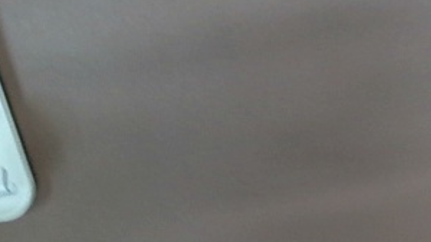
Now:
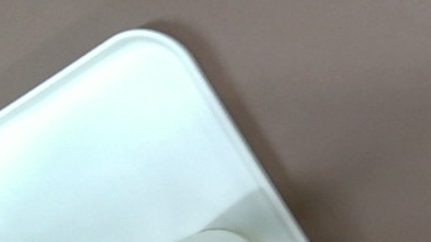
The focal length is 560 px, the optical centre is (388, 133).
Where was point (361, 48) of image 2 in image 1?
[92, 30]
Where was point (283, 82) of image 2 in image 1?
[32, 33]
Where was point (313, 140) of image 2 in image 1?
[45, 80]
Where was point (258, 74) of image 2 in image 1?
[16, 20]
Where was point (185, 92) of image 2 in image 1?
out of view
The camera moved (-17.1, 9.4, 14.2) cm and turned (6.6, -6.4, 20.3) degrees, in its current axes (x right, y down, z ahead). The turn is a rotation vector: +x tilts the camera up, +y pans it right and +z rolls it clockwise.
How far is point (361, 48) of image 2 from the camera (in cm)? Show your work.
Match in image 1: (92, 30)
Lens distortion: small
With the camera's turn undone = (92, 30) rotated by (-6.6, 6.4, -20.3) degrees = (163, 190)
Disparity in x = 163 − 361 = -198 px
Pixels from centre = 163 − 388 = -225 px
Depth = (focal length × move right − pixels from centre × move ahead) ÷ disparity = (560 × (-17.1) − (-225) × 14.2) ÷ (-198) = (-9576 − (-3195)) ÷ (-198) = -6381 ÷ (-198) = 32.2 cm
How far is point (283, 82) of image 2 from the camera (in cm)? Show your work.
Match in image 1: (32, 33)
Lens distortion: small
With the camera's turn undone = (32, 33) rotated by (-6.6, 6.4, -20.3) degrees = (113, 212)
Disparity in x = 113 − 283 = -170 px
Pixels from centre = 113 − 388 = -275 px
Depth = (focal length × move right − pixels from centre × move ahead) ÷ disparity = (560 × (-17.1) − (-275) × 14.2) ÷ (-170) = (-9576 − (-3905)) ÷ (-170) = -5671 ÷ (-170) = 33.4 cm
